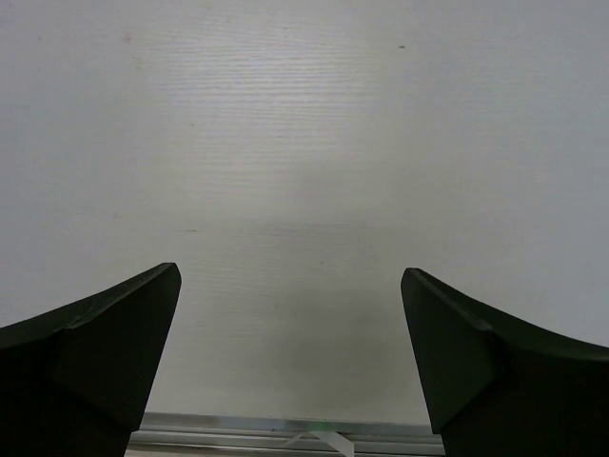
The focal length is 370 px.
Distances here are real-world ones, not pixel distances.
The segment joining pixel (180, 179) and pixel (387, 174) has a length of 6 inches.
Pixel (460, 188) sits 11 inches from the camera.
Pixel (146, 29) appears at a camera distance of 11 inches.
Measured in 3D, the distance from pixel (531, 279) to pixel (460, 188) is 4 inches.
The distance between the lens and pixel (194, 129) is 11 inches.
